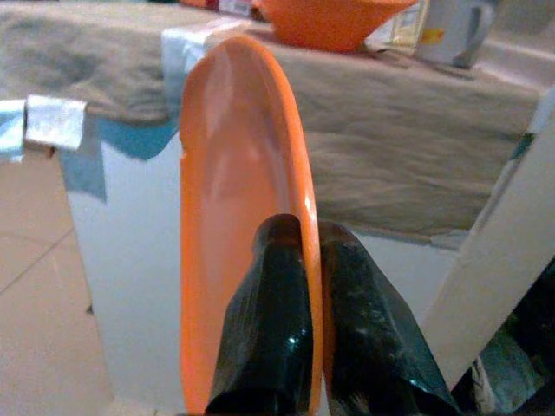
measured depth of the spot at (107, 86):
37.7 cm
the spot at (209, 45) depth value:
34.9 cm
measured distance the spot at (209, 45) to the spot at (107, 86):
12.2 cm
